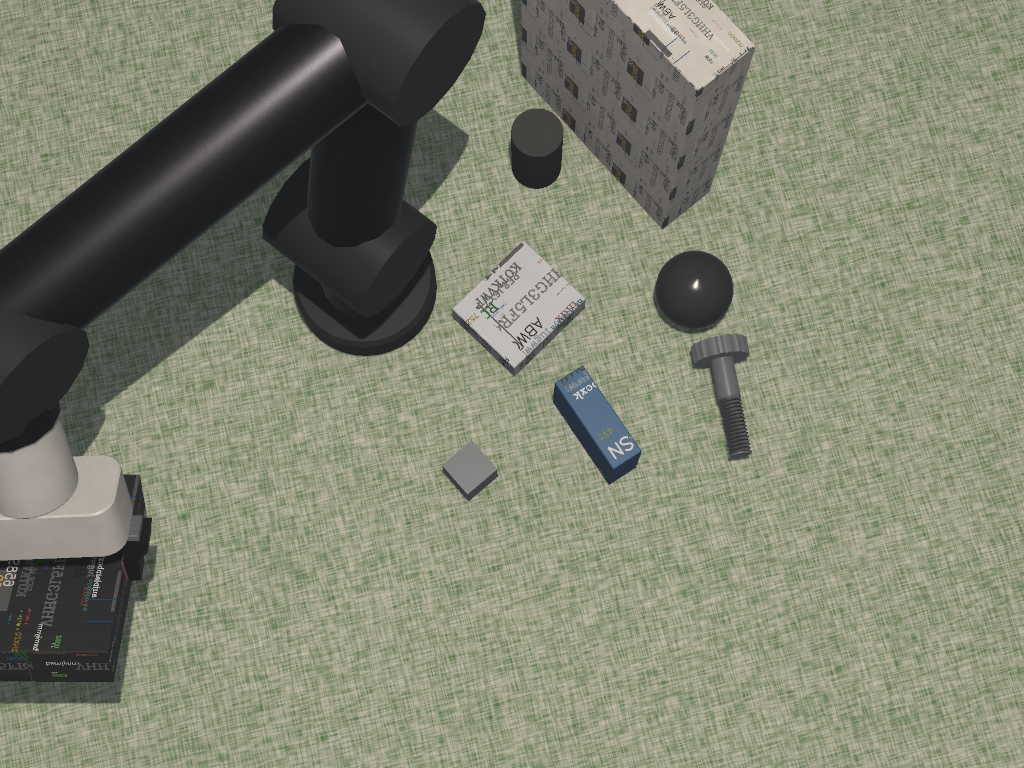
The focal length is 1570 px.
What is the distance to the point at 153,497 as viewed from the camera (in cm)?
133.0

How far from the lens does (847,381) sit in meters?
1.353

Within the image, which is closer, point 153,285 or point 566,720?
point 566,720

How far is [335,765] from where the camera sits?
4.179 ft

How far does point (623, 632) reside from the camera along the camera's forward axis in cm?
130.0

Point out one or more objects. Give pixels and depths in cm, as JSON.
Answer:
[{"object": "block", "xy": [470, 470], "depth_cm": 130.1}]

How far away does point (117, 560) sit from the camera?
1.176 m

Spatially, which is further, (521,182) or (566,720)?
(521,182)

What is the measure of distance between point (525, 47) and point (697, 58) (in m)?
0.279

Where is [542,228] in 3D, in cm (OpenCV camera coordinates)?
(2.7, -13.8, 138.9)

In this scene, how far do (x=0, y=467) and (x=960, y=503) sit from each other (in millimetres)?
774

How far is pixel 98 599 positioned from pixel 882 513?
64.3 cm

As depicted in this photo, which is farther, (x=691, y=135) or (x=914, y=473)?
(x=914, y=473)

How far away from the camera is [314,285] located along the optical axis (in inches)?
52.75

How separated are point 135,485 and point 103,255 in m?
0.298

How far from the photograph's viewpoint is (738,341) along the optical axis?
4.319ft

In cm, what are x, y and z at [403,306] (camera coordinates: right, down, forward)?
(-9.2, -6.6, 133.5)

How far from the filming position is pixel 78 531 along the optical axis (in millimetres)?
1109
